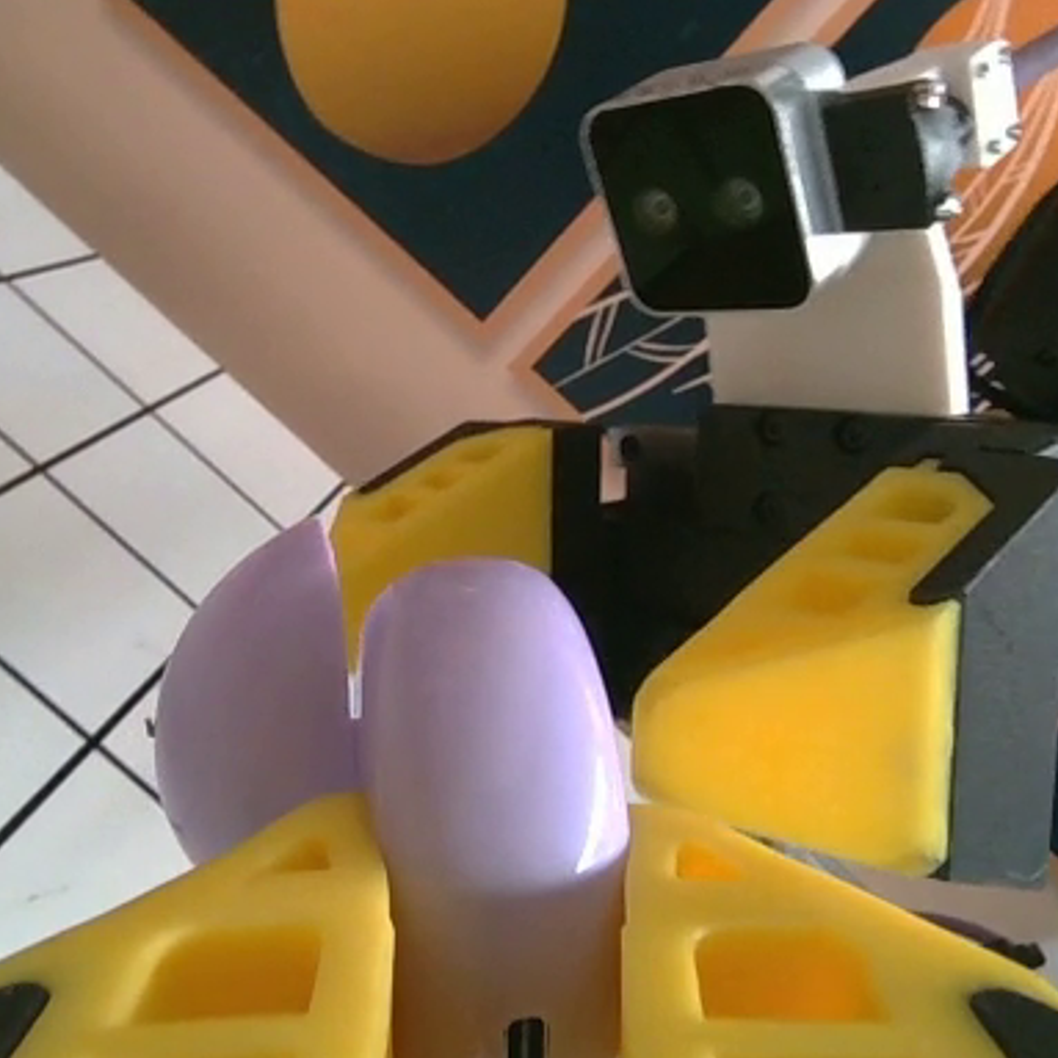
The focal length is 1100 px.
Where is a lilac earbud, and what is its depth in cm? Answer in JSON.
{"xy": [493, 780], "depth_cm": 7.7}
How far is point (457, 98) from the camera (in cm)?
66.3
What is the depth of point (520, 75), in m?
0.65
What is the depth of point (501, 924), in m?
0.07
